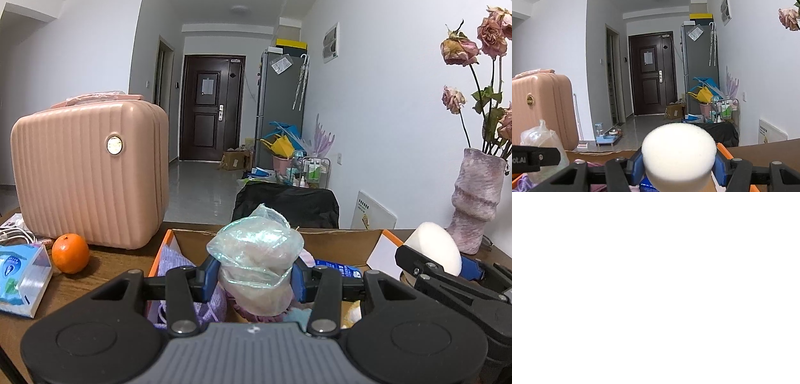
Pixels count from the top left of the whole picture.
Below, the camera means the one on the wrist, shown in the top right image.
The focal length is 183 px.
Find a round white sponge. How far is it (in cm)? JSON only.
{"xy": [678, 162], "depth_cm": 11.3}
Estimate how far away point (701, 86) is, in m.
2.659
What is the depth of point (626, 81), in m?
4.266
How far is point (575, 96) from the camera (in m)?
2.462
